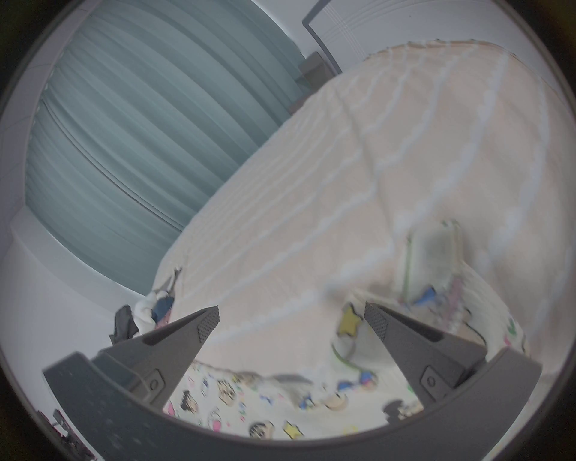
Find the distance between the spot at pixel (x=373, y=358) and the camera. Use m. Answer: Approx. 0.092 m.
Which is nearer to us in this shot, the spot at pixel (x=329, y=141) or the spot at pixel (x=239, y=365)? Answer: The spot at pixel (x=239, y=365).
Is the spot at pixel (x=167, y=210) more in the foreground than the spot at pixel (x=376, y=116)? (yes/no) Answer: No.
